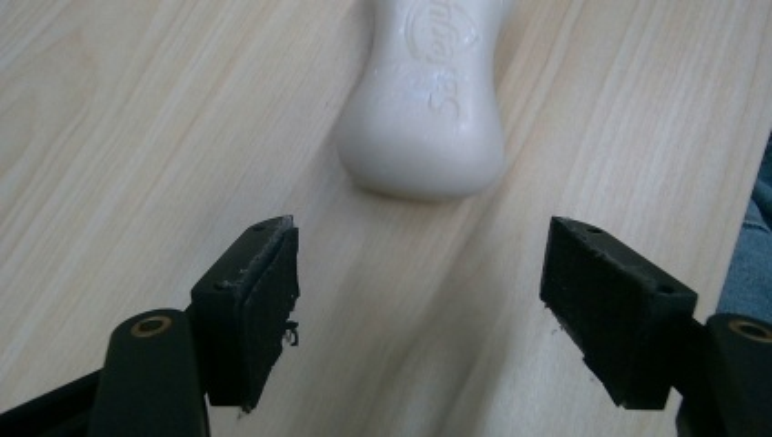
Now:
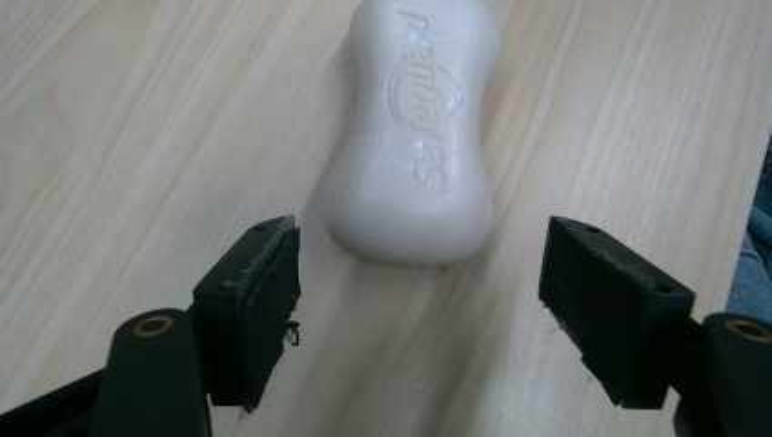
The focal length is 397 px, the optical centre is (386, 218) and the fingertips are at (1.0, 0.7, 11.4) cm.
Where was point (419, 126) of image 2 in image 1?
[434, 58]
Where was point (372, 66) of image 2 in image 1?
[390, 5]
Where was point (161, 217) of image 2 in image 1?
[180, 154]
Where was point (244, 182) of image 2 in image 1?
[261, 124]
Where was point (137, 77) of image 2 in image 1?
[161, 21]
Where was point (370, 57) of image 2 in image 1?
out of view
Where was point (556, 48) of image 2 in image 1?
[570, 4]
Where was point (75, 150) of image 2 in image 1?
[99, 89]
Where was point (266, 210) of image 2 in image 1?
[282, 148]
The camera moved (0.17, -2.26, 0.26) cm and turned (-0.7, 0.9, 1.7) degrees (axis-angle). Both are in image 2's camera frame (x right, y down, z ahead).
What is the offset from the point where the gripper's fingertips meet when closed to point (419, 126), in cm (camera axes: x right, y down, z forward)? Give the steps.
Same point in image 1: (434, 58)
Lens distortion: small
Without the rotation = (434, 58) rotated by (0.7, -0.9, -1.7) degrees = (423, 51)
Shift in y = 51 - 126 = -75 px
Pixels from centre = 51 - 218 = -167 px
Depth = (focal length * move down - pixels from centre * move ahead) / shift = (397 * (-2.26) - (-167) * 0.26) / (-75) = (-897.22 - (-43.42)) / (-75) = -853.8 / (-75) = 11.4 cm
Right of the camera = (x - centre x) * depth / focal length = (419 - 386) * 11.4 / 397 = 0.9 cm
Down from the camera = (y - centre y) * depth / focal length = (126 - 218) * 11.4 / 397 = -2.6 cm
From the fingertips = (right, down, depth) - fingertips = (0.9, -2.6, 11.4) - (1.0, 0.7, 11.4) = (-0.1, -3.3, 0.0) cm
Is that point where the fingertips would close? no
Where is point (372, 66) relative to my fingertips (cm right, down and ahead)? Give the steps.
Same point in image 1: (390, 5)
Lens distortion: small
Without the rotation = (390, 5) rotated by (0.7, -0.9, -1.7) degrees = (377, -1)
Shift in y = -1 - 66 = -67 px
Pixels from centre = -1 - 218 = -219 px
Depth = (focal length * move down - pixels from centre * move ahead) / shift = (397 * (-2.26) - (-219) * 0.26) / (-67) = (-897.22 - (-56.94)) / (-67) = -840.28 / (-67) = 12.5 cm
Right of the camera = (x - centre x) * depth / focal length = (372 - 386) * 12.5 / 397 = -0.4 cm
Down from the camera = (y - centre y) * depth / focal length = (66 - 218) * 12.5 / 397 = -4.8 cm
From the fingertips = (right, down, depth) - fingertips = (-0.4, -4.8, 12.5) - (1.0, 0.7, 11.4) = (-1.4, -5.5, 1.1) cm
Is that point where the fingertips would close? no
